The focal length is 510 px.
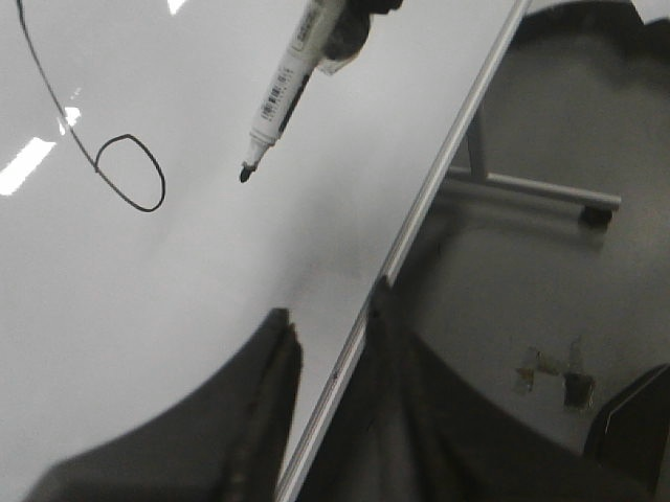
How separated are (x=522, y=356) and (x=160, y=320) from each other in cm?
92.3

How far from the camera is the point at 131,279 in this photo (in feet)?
1.060

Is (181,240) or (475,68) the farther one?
(475,68)

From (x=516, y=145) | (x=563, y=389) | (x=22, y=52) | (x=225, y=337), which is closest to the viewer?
(x=22, y=52)

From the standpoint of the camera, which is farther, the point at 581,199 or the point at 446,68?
the point at 581,199

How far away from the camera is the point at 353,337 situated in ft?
1.356

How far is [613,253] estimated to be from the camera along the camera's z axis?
115.1 cm

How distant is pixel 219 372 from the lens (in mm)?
90

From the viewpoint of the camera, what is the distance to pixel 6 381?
0.283 meters

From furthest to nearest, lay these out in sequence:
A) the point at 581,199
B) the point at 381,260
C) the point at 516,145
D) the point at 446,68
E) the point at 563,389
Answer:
the point at 516,145
the point at 581,199
the point at 563,389
the point at 446,68
the point at 381,260

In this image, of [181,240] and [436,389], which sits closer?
[436,389]

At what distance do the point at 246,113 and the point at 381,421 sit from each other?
313 mm

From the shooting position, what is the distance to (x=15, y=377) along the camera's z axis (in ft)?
0.937

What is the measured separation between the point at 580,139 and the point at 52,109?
130.5 centimetres

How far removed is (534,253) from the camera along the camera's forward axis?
47.34 inches

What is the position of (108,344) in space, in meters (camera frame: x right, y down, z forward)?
(-0.138, 0.071, 0.313)

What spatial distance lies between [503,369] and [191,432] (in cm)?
109.9

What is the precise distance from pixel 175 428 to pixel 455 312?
114.6cm

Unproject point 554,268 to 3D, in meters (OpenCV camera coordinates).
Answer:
(0.496, 0.092, 1.171)

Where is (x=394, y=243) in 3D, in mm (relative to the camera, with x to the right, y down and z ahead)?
(51, 13, 449)

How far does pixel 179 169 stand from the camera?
1.128ft

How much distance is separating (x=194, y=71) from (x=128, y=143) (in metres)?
0.069

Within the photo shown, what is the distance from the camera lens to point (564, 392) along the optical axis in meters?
1.014
